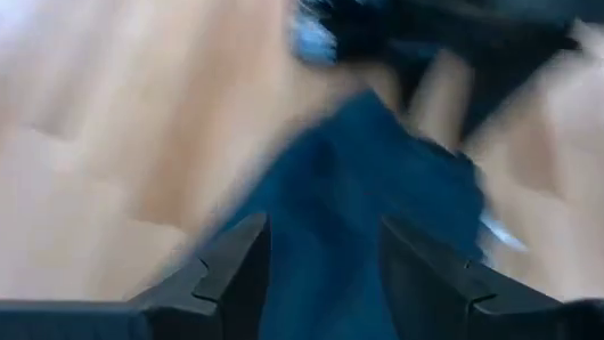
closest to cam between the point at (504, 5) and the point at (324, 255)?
the point at (504, 5)
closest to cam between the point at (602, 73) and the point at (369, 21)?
the point at (369, 21)
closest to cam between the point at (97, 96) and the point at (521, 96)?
the point at (521, 96)
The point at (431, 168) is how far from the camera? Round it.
around 25 cm
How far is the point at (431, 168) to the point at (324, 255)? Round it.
around 9 cm
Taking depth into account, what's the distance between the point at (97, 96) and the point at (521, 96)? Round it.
around 26 cm
